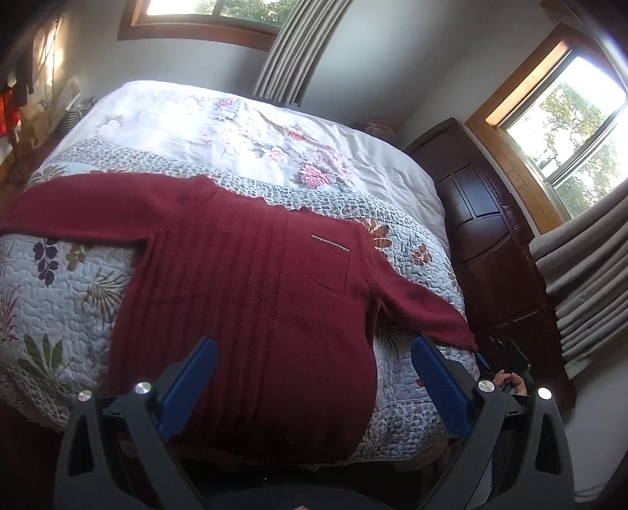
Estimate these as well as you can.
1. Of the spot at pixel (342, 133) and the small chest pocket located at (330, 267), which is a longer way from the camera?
spot at pixel (342, 133)
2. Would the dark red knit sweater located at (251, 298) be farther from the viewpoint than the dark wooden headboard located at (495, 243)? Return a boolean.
False
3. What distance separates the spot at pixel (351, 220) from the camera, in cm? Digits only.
57.4
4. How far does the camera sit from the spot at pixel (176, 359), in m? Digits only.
0.269
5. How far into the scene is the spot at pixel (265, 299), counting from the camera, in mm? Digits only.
355
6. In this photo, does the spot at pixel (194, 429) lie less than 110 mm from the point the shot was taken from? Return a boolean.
False
